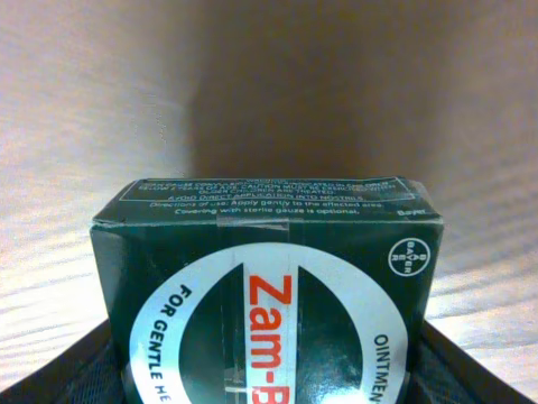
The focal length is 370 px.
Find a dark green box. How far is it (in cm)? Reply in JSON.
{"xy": [266, 273], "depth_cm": 6.5}
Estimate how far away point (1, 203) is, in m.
0.116
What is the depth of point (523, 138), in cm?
9.2
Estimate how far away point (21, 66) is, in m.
0.099
